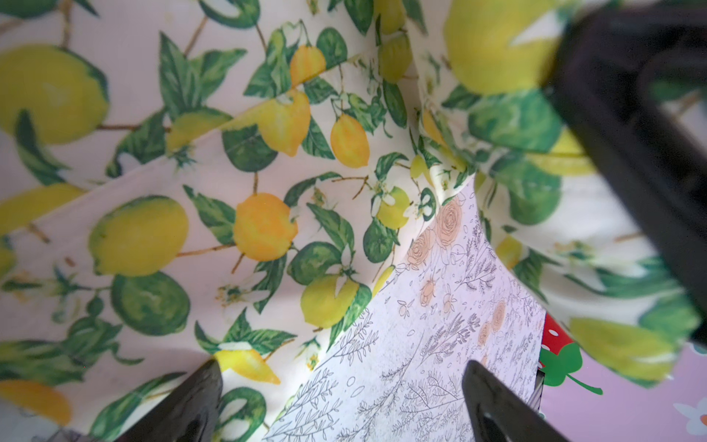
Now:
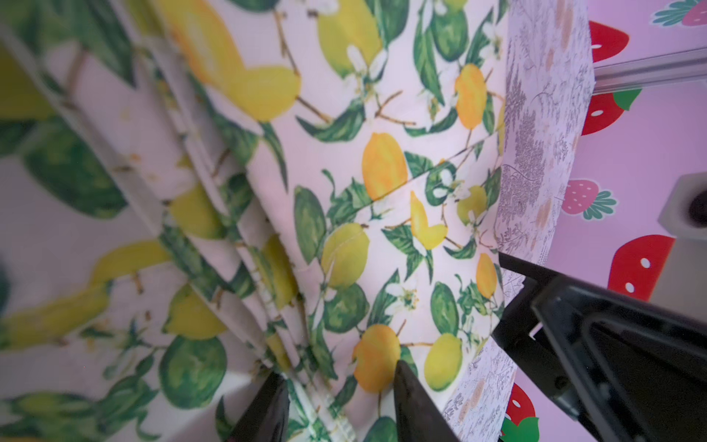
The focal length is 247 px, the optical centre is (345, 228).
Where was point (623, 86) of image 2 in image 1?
out of view
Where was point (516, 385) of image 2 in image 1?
[550, 315]
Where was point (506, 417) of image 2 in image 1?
[543, 347]
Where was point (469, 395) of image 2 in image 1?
[487, 318]
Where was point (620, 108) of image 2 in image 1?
out of view
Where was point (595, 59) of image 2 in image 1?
out of view
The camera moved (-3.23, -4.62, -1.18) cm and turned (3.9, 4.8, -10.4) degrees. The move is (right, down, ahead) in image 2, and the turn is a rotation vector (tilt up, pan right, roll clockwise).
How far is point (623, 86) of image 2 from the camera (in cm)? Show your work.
Same point in image 1: out of view, so can't triangulate
Estimated depth ≈ 42.1 cm
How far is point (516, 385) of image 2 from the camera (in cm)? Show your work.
Same point in image 1: (550, 315)
Lens distortion: small, but non-square pixels can throw off triangulation
Estimated depth ≈ 52.7 cm
